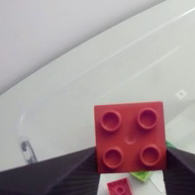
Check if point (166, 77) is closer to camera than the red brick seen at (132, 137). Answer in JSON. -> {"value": false}
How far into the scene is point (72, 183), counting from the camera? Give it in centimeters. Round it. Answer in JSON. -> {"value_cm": 7}
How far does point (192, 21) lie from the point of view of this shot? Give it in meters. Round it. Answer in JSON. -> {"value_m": 0.25}
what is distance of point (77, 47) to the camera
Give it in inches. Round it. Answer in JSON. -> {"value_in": 21}
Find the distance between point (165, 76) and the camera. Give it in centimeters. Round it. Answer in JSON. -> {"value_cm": 29}
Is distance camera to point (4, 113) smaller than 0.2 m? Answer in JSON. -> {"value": false}
